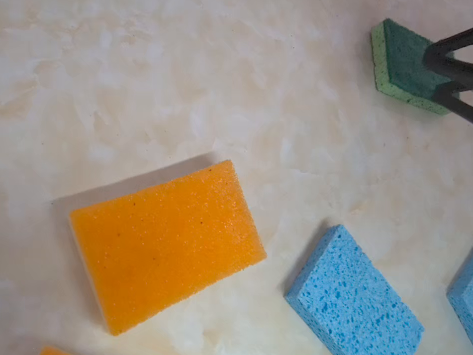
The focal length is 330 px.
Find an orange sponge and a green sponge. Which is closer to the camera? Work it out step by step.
Orange sponge: at (165, 239), depth ≈ 20.5 cm
Green sponge: at (407, 82), depth ≈ 34.4 cm
Depths: 20.5 < 34.4
Closer: orange sponge
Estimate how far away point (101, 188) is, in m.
0.215
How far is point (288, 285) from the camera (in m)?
0.260
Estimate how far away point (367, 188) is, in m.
0.318
